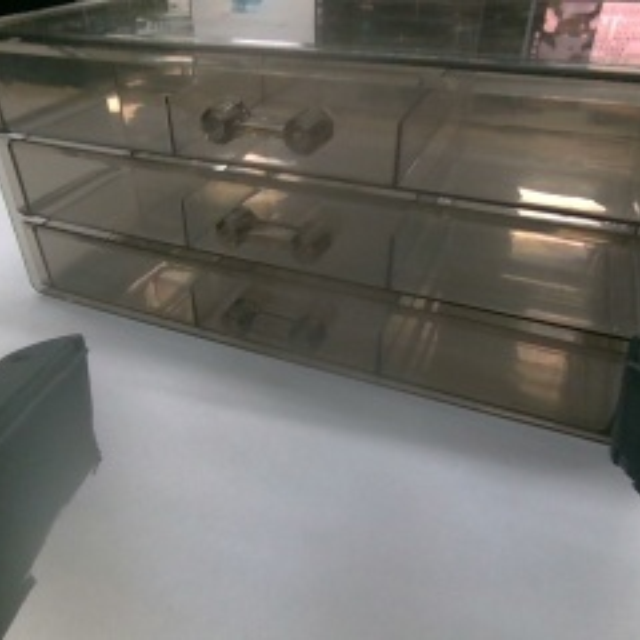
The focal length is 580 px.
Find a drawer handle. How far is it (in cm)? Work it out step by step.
Position in the image: (308, 238)
Endpoints: (217, 223), (329, 246)
Apparent span = sqrt((329 - 217)^2 + (246 - 223)^2) = 114 px
Real span: about 3.7 cm
Distance from the camera = focal length * real span / apparent span = 580 * 3.7 / 114 = 18.8 cm
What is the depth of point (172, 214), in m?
0.195
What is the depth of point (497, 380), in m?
0.178
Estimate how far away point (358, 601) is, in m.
0.139
